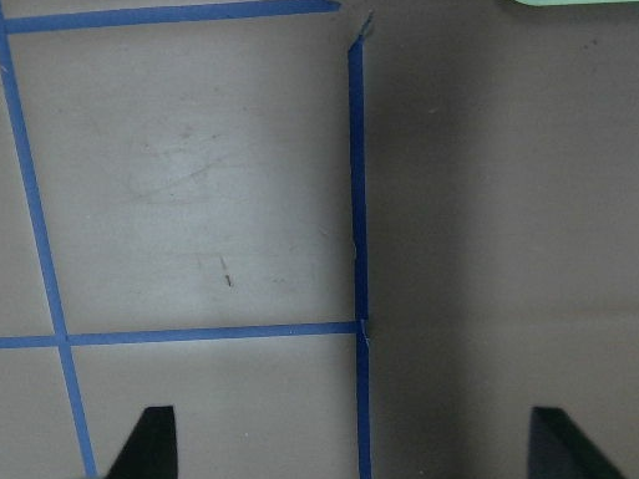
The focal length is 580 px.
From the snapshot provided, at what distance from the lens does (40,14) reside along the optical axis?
0.383m

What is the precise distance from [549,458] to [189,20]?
35.4cm

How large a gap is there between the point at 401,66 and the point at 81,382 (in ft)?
1.170

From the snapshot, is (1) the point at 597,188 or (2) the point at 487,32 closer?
(2) the point at 487,32

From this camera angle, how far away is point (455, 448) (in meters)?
0.507

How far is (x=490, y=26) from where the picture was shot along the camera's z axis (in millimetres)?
395

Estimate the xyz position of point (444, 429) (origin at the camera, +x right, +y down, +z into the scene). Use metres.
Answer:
(0.106, 0.162, 0.500)

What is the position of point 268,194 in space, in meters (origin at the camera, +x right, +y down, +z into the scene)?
(-0.038, -0.033, 0.429)

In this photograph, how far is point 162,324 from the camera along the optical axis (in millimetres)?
462

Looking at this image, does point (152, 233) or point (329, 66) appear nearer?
point (329, 66)

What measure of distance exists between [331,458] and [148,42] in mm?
367

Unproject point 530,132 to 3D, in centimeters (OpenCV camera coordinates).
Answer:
(15.0, -7.6, 41.9)

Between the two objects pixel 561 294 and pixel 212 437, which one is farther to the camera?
pixel 212 437

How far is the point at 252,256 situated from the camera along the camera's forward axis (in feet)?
1.459

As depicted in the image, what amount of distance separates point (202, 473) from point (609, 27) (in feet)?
1.553

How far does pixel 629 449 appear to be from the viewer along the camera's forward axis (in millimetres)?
510

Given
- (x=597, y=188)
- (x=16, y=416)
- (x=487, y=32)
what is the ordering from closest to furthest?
(x=487, y=32) < (x=597, y=188) < (x=16, y=416)

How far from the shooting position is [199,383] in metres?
0.481

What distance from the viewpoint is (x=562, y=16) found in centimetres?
39.5

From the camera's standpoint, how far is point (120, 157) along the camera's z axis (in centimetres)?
41.7

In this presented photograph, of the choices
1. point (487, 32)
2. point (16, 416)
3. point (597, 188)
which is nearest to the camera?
point (487, 32)

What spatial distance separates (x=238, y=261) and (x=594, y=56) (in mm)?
292

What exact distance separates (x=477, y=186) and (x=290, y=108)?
148 millimetres
